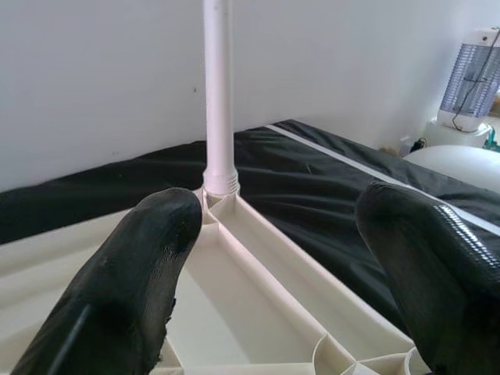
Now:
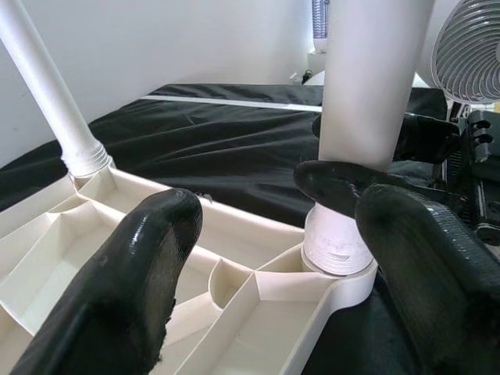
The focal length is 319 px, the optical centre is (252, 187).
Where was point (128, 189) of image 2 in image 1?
[244, 219]
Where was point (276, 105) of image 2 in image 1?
[394, 181]
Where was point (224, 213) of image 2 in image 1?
[330, 284]
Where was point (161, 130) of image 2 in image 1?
[279, 167]
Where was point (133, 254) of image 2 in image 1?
on the gripper
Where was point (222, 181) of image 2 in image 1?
[328, 245]
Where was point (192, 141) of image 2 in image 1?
[306, 190]
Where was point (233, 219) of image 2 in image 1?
[337, 294]
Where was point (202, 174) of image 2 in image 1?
[311, 230]
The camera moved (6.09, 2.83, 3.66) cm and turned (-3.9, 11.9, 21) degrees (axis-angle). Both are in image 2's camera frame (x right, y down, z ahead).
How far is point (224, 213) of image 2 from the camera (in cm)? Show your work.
Match in image 1: (330, 284)
Lens distortion: small
Without the rotation = (330, 284) rotated by (3.9, -11.9, -21) degrees = (287, 237)
Parallax in x = 287 - 224 = 63 px
Pixels from centre = 287 - 252 = 35 px
Depth = (focal length * move right - pixels from centre * move ahead) / parallax = (319 * 6.09 - 35 * 3.66) / 63 = (1942.71 - 128.1) / 63 = 1814.61 / 63 = 28.8 cm
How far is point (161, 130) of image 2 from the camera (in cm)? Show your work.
Match in image 1: (279, 167)
Lens distortion: small
Without the rotation = (279, 167) rotated by (3.9, -11.9, -21) degrees = (201, 149)
Parallax in x = 201 - 161 = 40 px
Pixels from centre = 201 - 252 = -51 px
Depth = (focal length * move right - pixels from centre * move ahead) / parallax = (319 * 6.09 - (-51) * 3.66) / 40 = (1942.71 - (-186.66)) / 40 = 2129.37 / 40 = 53.2 cm
